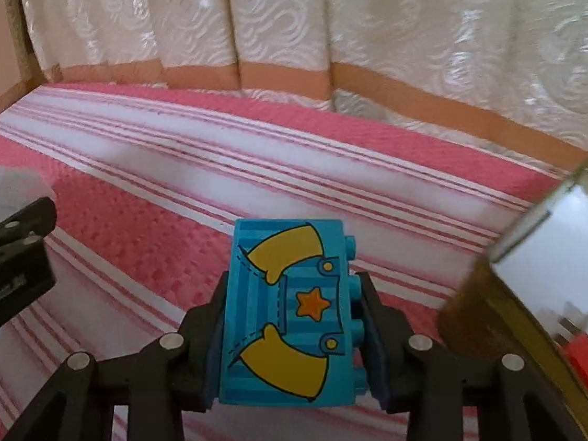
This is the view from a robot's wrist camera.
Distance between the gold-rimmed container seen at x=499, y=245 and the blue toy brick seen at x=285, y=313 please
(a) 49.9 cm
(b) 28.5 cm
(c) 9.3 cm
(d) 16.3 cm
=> c
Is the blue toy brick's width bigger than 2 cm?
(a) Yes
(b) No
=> a
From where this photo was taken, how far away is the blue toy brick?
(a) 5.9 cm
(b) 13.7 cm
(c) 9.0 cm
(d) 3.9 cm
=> c
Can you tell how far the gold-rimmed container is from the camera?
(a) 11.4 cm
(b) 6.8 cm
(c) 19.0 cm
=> a
